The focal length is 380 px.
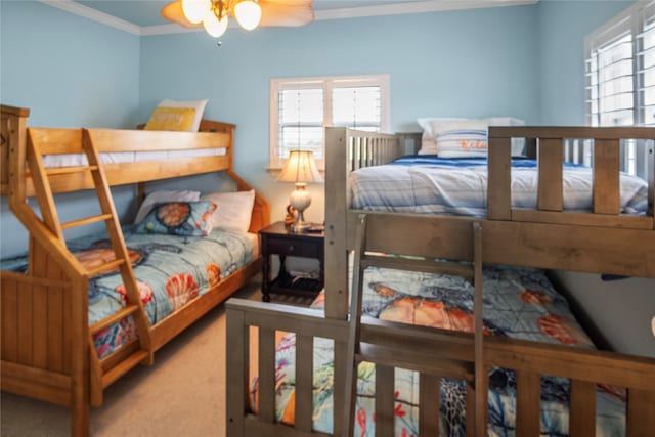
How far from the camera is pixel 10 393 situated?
6.59 ft

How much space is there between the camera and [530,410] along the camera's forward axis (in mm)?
1147

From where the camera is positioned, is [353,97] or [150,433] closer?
[150,433]

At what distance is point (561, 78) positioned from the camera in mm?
2631

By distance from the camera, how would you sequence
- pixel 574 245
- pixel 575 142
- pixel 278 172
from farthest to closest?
pixel 278 172, pixel 575 142, pixel 574 245

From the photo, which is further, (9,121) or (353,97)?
(353,97)

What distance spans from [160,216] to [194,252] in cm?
72

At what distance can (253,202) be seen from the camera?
143 inches

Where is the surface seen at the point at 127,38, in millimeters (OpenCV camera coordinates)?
(-1975, -1778, 3789)

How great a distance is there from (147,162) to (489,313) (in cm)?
233

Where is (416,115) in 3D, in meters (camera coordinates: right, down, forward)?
(0.76, -0.89, 3.31)

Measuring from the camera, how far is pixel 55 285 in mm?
1698

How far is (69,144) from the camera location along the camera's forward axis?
6.56 feet

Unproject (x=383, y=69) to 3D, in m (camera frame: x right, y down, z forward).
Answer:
(0.49, -1.30, 3.34)

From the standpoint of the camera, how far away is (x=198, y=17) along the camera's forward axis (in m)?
1.76

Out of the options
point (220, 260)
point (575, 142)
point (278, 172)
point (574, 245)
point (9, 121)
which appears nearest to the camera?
point (574, 245)

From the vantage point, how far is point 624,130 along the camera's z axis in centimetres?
103

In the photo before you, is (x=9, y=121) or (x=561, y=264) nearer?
(x=561, y=264)

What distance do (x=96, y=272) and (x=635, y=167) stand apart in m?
2.50

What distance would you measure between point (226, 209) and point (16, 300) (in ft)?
6.21

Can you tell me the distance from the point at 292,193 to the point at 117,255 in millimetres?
1562

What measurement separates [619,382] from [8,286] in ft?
7.99

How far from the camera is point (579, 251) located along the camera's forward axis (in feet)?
3.58
